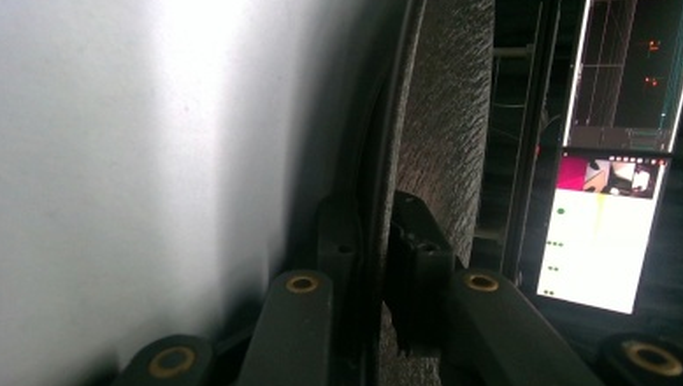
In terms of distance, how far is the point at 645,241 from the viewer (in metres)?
1.44

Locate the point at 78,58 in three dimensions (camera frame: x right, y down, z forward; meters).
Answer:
(-0.033, -0.017, 0.047)

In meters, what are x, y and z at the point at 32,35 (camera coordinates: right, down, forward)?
(-0.035, -0.018, 0.042)

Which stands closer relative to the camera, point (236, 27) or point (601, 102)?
point (236, 27)

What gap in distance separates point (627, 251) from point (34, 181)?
183.8 cm

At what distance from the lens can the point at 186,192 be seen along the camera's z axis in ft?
0.22

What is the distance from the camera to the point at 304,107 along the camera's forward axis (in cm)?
9.9

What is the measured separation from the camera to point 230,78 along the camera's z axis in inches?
2.83

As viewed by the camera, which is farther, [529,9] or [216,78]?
[529,9]

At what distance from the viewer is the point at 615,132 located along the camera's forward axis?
140.0 centimetres

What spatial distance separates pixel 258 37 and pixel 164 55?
2.4 cm

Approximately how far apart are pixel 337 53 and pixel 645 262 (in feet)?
5.88

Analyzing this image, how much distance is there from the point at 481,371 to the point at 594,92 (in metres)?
1.67

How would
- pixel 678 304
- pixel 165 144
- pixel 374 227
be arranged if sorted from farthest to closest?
pixel 678 304, pixel 374 227, pixel 165 144

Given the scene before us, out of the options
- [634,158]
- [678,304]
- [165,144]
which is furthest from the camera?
[678,304]

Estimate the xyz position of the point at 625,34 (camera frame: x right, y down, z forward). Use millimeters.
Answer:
(987, -552, 1336)

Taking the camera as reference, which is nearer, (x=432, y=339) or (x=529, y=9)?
(x=432, y=339)

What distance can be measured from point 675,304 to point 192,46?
7.664 feet

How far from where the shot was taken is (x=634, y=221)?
1.44 metres

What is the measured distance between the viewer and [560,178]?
4.904 ft

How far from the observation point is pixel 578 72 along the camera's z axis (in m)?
1.41

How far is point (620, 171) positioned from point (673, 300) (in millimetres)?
811

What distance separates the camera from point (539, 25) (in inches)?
39.75
